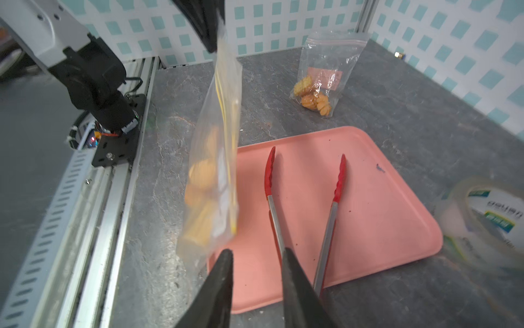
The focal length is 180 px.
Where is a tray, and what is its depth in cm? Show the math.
Location: (388, 233)
Edges: (295, 136), (339, 283)
Size in pixels = sqrt((339 - 295)^2 + (283 - 136)^2) = 153 px
Physical size ≈ 22.4 cm
Depth = focal length * physical size / size in pixels = 180 * 22.4 / 153 = 26.4 cm
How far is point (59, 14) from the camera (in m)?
0.26
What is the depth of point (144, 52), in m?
0.58
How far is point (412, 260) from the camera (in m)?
0.22
